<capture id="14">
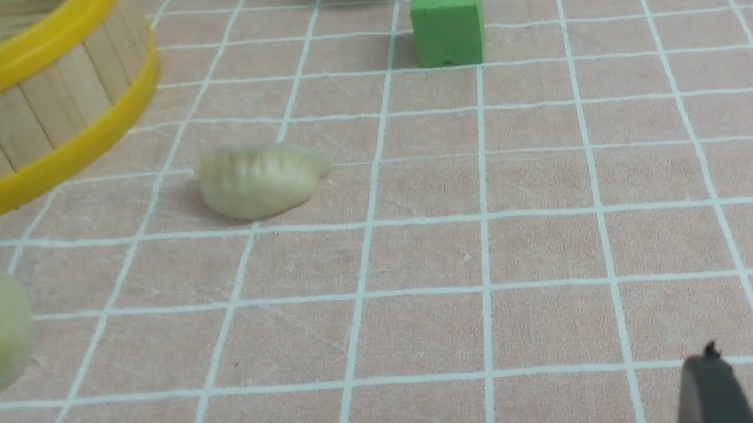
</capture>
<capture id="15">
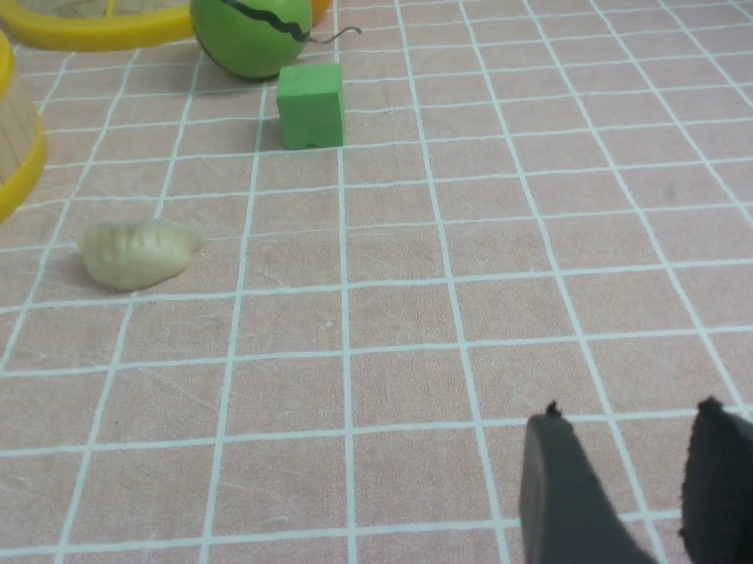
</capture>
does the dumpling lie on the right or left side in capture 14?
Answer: left
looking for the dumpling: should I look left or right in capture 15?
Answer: left
